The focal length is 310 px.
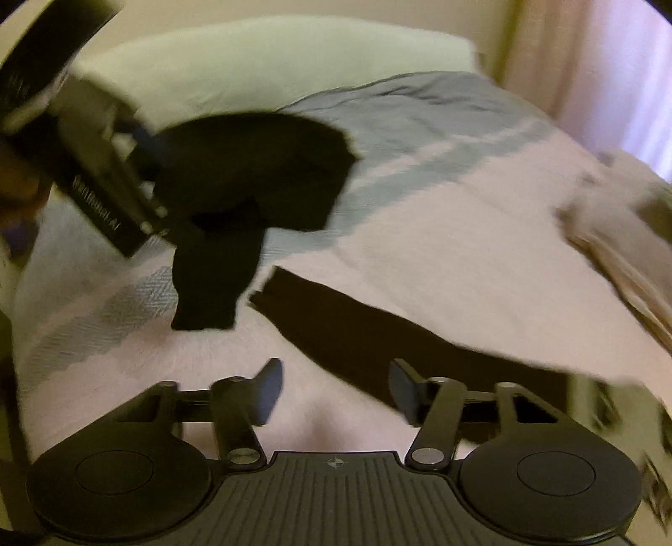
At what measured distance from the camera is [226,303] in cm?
31.4

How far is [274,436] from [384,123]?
64.0cm

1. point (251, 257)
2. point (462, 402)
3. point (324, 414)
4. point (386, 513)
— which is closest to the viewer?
point (386, 513)

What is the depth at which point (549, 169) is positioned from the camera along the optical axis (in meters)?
0.609

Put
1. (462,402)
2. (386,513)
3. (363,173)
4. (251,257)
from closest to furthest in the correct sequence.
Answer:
(386,513) → (462,402) → (251,257) → (363,173)

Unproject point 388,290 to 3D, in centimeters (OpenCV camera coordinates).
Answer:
(6.8, 0.2, 34.2)

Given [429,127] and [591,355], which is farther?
[429,127]

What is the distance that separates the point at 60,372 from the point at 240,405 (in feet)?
1.044

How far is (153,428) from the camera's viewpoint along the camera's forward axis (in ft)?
0.199

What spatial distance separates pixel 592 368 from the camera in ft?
0.927

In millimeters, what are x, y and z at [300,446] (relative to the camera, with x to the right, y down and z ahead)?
(-21, 128, 234)

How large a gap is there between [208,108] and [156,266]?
15.32 inches

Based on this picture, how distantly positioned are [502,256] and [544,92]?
143.9cm

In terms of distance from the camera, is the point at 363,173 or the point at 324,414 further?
the point at 363,173

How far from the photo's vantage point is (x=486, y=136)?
0.663 metres

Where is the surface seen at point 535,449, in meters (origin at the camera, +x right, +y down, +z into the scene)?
(0.046, 0.035, 0.052)

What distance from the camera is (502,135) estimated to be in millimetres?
689

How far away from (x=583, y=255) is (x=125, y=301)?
0.686 metres

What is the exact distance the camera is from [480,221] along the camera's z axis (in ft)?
1.428

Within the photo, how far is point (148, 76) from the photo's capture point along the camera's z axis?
16.55 inches

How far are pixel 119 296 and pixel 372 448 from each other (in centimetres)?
31.0

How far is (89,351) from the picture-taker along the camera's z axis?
0.865 ft

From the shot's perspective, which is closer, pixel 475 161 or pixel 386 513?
pixel 386 513
